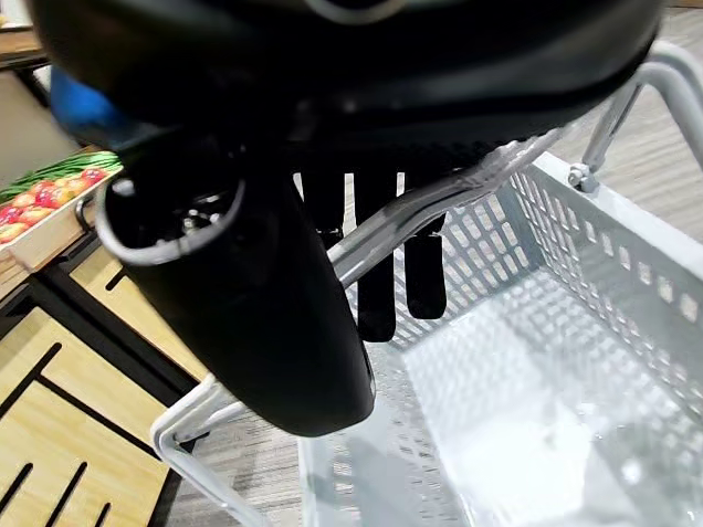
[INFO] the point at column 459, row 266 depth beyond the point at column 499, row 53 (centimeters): 34.0
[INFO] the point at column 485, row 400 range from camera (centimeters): 34.9
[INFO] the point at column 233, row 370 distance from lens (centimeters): 6.7
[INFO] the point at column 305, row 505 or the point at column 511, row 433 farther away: point at column 511, row 433
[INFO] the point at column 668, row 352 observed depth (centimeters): 22.7
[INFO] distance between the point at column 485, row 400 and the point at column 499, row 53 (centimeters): 37.0
